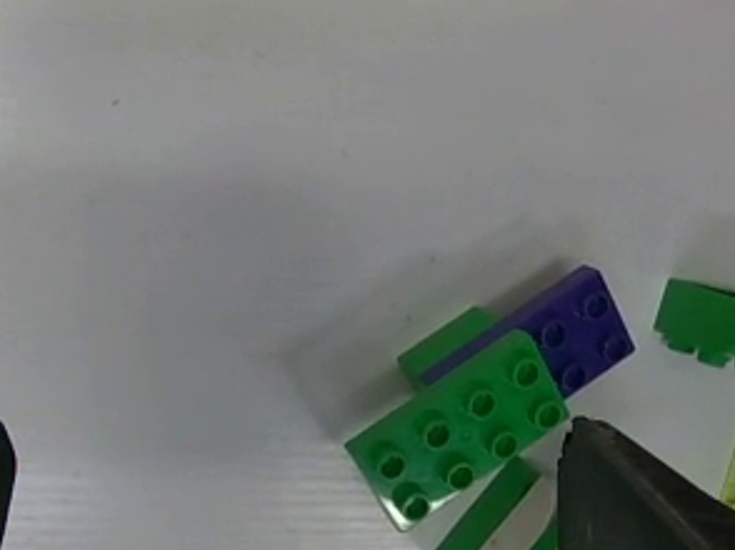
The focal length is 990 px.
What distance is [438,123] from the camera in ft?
1.011

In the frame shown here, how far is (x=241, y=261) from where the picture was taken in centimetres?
29.5

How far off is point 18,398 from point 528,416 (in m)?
0.151

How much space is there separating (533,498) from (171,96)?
0.170m

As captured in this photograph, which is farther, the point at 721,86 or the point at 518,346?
the point at 721,86

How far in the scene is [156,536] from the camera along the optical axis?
0.303 metres

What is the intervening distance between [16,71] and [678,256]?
22.4 centimetres

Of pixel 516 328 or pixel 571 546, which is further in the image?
pixel 516 328

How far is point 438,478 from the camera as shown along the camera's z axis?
0.945ft

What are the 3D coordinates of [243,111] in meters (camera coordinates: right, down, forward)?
(-0.036, -0.047, 0.287)

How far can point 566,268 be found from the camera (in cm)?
33.3

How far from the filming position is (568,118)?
32.3 centimetres

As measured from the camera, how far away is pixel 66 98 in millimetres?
269

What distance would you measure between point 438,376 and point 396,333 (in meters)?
0.024

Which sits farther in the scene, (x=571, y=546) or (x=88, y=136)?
(x=88, y=136)

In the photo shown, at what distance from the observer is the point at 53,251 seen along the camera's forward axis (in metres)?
0.276

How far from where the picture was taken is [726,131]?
13.53 inches

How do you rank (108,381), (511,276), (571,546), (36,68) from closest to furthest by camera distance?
(571,546), (36,68), (108,381), (511,276)

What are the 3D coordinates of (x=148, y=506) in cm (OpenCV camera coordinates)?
(-6.9, 7.2, 30.0)

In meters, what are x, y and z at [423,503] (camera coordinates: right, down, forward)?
(0.016, 0.067, 0.287)

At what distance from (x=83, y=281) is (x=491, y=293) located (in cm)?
13.1

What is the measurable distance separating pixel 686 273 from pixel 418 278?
10.0 centimetres

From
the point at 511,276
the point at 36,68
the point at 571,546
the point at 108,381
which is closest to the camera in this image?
the point at 571,546
